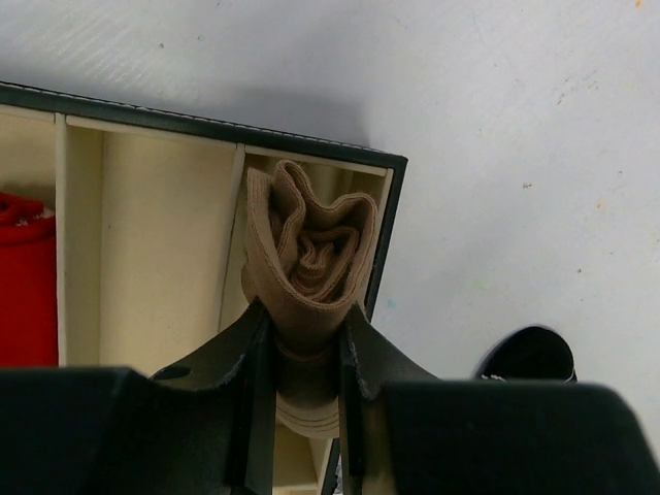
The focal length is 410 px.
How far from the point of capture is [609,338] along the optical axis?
0.947 feet

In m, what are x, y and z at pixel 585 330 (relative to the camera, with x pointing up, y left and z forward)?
(-0.056, -0.180, 0.280)

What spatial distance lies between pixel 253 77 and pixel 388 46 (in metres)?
0.066

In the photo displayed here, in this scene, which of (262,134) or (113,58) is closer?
(262,134)

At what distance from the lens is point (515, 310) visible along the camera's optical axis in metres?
0.260

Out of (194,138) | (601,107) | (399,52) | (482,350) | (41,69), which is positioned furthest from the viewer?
(482,350)

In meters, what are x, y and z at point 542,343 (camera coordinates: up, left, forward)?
(-0.063, -0.143, 0.268)

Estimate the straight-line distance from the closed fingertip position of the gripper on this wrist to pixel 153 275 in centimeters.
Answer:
9.5

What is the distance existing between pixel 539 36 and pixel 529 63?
0.013 meters

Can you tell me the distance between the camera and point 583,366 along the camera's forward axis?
0.957ft

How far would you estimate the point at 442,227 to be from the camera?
0.752 feet

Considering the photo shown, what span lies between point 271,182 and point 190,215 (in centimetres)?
8.2

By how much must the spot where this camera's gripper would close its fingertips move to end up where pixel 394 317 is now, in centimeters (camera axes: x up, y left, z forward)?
(-2.2, -4.5, 9.2)

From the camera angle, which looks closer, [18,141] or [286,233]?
[286,233]

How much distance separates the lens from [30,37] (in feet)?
0.529

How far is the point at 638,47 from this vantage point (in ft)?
0.721

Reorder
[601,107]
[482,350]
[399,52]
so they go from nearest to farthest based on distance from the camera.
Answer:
[399,52], [601,107], [482,350]

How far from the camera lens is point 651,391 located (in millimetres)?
318

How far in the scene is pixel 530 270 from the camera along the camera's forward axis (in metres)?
0.253

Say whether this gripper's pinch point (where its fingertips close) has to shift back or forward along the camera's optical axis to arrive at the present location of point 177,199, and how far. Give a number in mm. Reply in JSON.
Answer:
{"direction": "forward", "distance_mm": 41}

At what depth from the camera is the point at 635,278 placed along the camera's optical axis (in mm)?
275

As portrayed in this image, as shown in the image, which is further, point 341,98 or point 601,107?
point 601,107

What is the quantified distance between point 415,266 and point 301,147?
4.43 inches

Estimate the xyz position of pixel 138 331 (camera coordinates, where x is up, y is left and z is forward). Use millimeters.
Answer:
(-42, 97, 206)

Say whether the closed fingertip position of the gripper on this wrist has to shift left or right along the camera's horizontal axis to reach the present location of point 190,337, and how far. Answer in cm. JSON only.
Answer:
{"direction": "left", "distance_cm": 6.7}

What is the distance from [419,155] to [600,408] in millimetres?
191

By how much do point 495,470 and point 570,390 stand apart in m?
0.011
